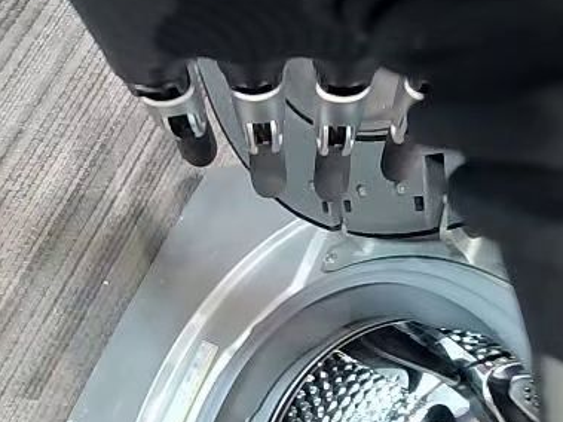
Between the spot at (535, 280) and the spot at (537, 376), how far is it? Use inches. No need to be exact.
approximately 1 inch

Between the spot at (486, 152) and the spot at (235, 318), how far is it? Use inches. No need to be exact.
approximately 15 inches

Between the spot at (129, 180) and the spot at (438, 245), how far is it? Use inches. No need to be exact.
approximately 17 inches

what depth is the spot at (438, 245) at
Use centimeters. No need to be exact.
approximately 32 centimeters

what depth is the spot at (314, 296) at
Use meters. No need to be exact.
approximately 0.39 meters

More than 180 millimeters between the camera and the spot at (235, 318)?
yep

